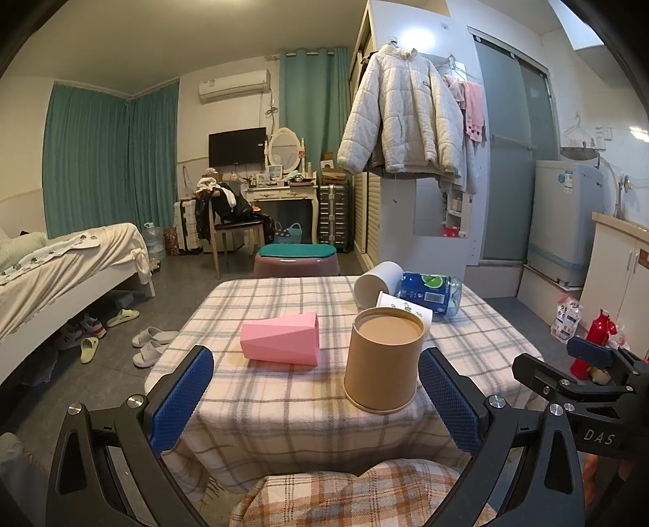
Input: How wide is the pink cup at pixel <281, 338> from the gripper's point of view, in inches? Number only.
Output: 2.3
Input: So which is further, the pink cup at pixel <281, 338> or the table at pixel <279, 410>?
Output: pink cup
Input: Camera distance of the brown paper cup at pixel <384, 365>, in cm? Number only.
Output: 21.6
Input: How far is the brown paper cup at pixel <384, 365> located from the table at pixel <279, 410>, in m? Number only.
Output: 0.123
